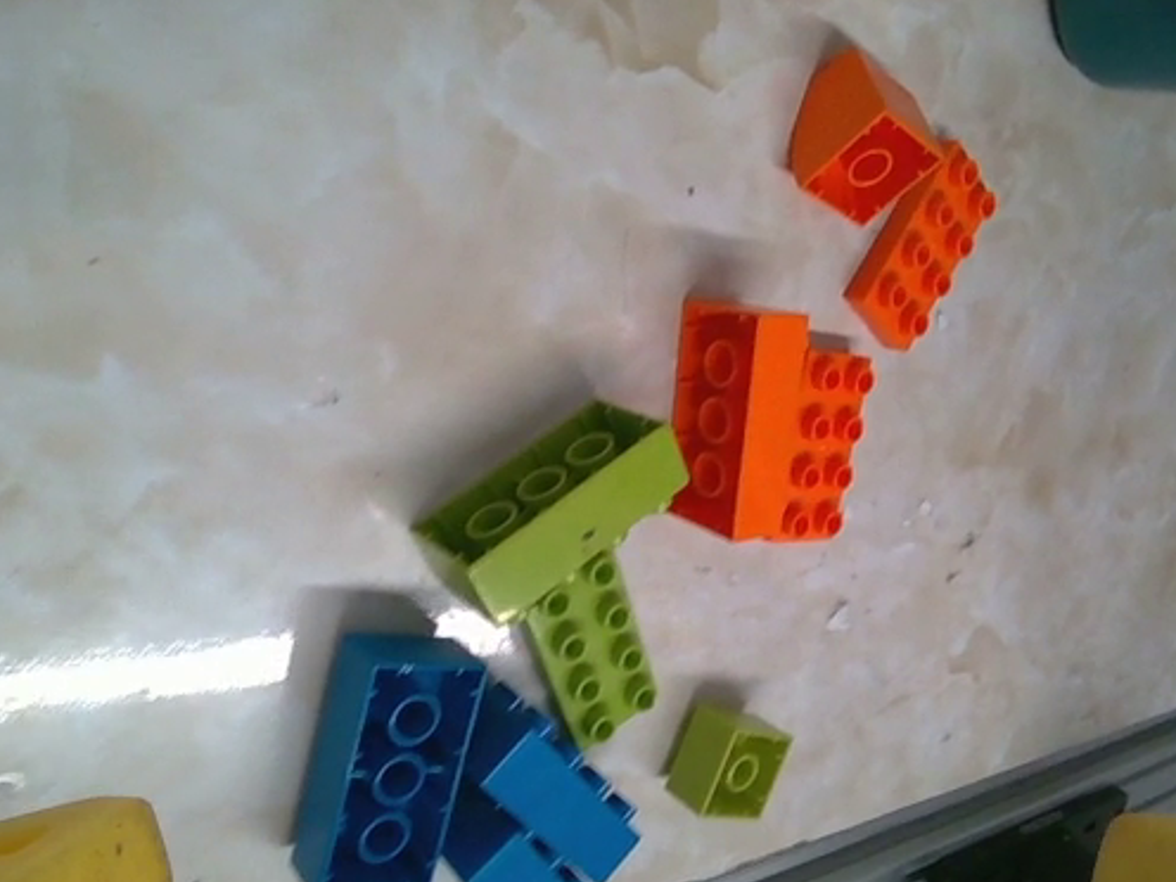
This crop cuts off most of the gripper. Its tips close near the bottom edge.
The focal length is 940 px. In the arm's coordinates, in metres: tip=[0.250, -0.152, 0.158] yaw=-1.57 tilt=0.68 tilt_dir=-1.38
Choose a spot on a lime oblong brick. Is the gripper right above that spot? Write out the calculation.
Lime oblong brick: pixel (584, 636)
Going straight down, the gripper lands at: (210, 496)
Gap right in the picture ~ 0.088 m
Gap up in the picture ~ -0.055 m
Picture right, in the arm's axes = (cos(yaw), sin(yaw)) = (cos(-1.57), sin(-1.57)) = (0.001, -1.000)
Picture up, in the arm's axes = (-sin(yaw), cos(yaw)) = (1.000, 0.001)
Move = gap right * picture right + gap up * picture up = 0.088 * (0.001, -1.000) + (-0.055) * (1.000, 0.001) = (-0.055, -0.088) m
Target = tip + move = (0.250, -0.152) + (-0.055, -0.088) = (0.195, -0.240) m
Length of the move = sqrt((-0.055)**2 + (-0.088)**2) = 0.104 m
Lined up (within 0.02 m)? 0.104 >= 0.02, so no
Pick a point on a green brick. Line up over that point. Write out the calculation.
Green brick: pixel (563, 503)
Going straight down, the gripper lands at: (210, 496)
Gap right in the picture ~ 0.070 m
Gap up in the picture ~ -0.007 m
Picture right, in the arm's axes = (cos(yaw), sin(yaw)) = (cos(-1.57), sin(-1.57)) = (0.001, -1.000)
Picture up, in the arm's axes = (-sin(yaw), cos(yaw)) = (1.000, 0.001)
Move = gap right * picture right + gap up * picture up = 0.070 * (0.001, -1.000) + (-0.007) * (1.000, 0.001) = (-0.007, -0.070) m
Target = tip + move = (0.250, -0.152) + (-0.007, -0.070) = (0.243, -0.222) m
Length of the move = sqrt((-0.007)**2 + (-0.070)**2) = 0.070 m
Already lined up (within 0.02 m)? 0.070 >= 0.02, so no
